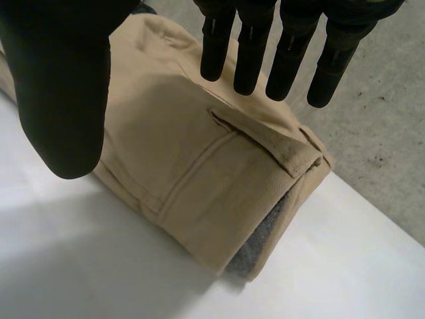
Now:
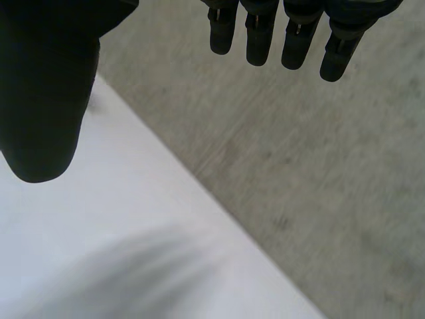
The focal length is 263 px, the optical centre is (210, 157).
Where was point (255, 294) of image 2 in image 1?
[365, 225]
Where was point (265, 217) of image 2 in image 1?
[356, 157]
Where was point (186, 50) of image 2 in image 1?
out of view
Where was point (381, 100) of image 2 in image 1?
out of view
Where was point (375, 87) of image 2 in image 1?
out of view
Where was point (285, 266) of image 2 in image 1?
[381, 203]
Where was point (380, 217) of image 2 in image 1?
out of view
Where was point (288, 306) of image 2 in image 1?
[393, 237]
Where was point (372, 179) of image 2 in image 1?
out of view
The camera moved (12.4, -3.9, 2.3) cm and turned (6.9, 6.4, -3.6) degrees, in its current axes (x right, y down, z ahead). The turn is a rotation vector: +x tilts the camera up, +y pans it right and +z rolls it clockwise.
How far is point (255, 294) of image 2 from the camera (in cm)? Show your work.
In image 1: (365, 225)
Lens distortion: small
Without the rotation = (365, 225) rotated by (-6.9, -6.4, 3.6) degrees = (328, 264)
Parallax in x = 328 - 255 = 73 px
Pixels from centre = 328 - 210 = 118 px
Depth = (focal length · move right - pixels from centre · move ahead) / parallax = (263 · 12.4 - 118 · 2.3) / 73 = (3261.2 - 271.4) / 73 = 2989.8 / 73 = 41.0 cm
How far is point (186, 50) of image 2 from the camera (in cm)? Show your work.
In image 1: out of view, so can't triangulate
Depth by eye ≈ 63.8 cm
